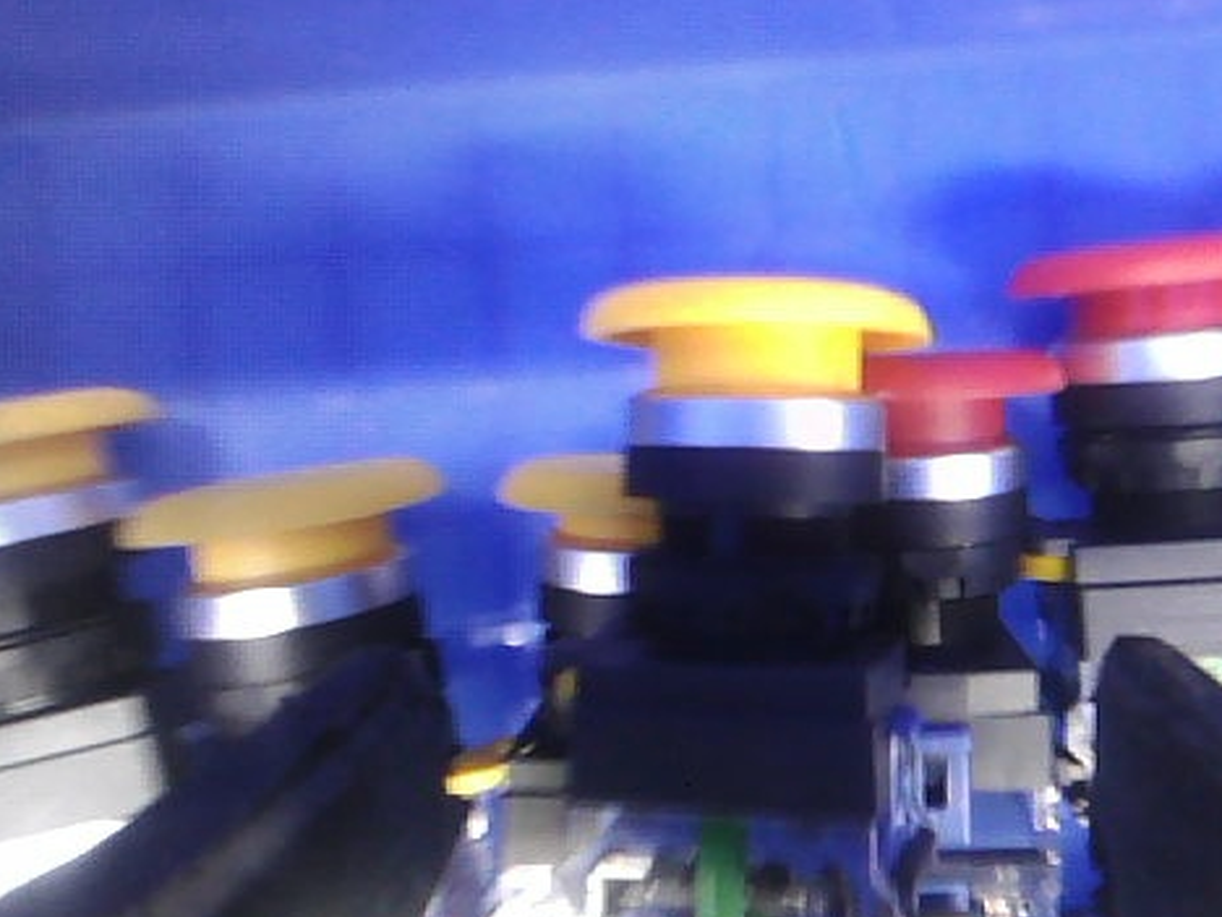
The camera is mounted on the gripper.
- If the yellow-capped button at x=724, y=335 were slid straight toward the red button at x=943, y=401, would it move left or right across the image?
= right
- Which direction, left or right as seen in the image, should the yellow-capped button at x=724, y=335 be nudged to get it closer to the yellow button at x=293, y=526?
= left
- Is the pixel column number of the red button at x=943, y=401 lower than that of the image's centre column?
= no
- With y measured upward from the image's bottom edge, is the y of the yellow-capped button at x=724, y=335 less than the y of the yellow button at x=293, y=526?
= no
